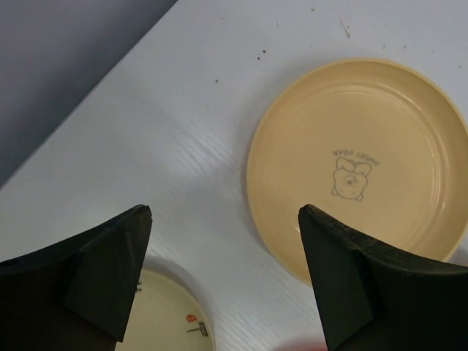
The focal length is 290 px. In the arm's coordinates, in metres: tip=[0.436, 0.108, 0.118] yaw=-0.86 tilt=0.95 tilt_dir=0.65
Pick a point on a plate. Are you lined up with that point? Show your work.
Plate: at (363, 142)
Going straight down, the gripper lands at: (220, 205)
Error right in the image ≈ 0.127 m
Error up in the image ≈ 0.056 m
Image right, in the arm's axes = (cos(yaw), sin(yaw)) = (cos(-0.86), sin(-0.86)) = (0.652, -0.758)
Image up, in the arm's axes = (-sin(yaw), cos(yaw)) = (0.758, 0.652)
Move = error right * image right + error up * image up = 0.127 * (0.652, -0.758) + 0.056 * (0.758, 0.652) = (0.125, -0.060) m
Target = tip + move = (0.436, 0.108) + (0.125, -0.060) = (0.561, 0.048) m
Distance to move = sqrt(0.125^2 + (-0.060)^2) = 0.139 m
Lined up (within 0.02 m)? 0.139 >= 0.02, so no
